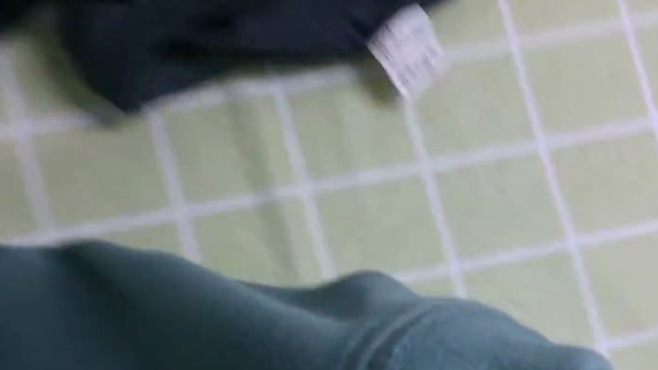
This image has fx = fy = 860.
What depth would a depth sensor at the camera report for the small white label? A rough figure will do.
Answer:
311mm.
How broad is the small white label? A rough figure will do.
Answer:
23mm.
